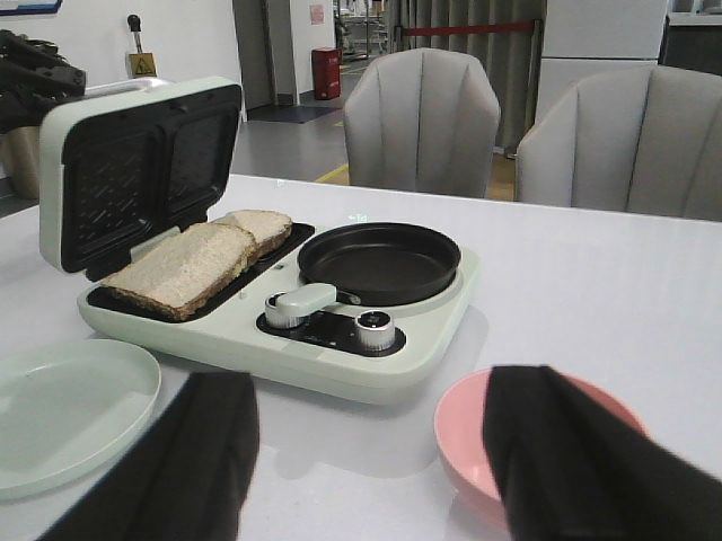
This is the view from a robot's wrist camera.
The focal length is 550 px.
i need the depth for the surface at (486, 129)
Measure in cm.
Approx. 167.0 centimetres

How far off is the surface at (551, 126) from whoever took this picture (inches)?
Approx. 49.0 inches

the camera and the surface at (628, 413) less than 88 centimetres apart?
Yes

